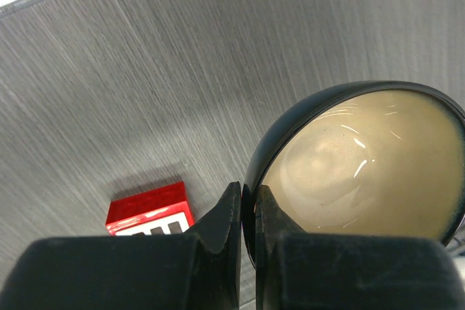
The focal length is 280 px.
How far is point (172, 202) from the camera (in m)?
0.227
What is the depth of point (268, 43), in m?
0.222
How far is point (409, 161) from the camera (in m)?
0.161
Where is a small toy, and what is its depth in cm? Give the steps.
Pixel: (151, 213)
Edge pixels: (106, 228), (188, 205)
Size in the image = √((188 − 106)² + (228 − 205)²) = 85 px
Physical size ≈ 6.4 cm
Distance from the camera = focal length × physical size / size in the image = 280 × 6.4 / 85 = 21.1 cm
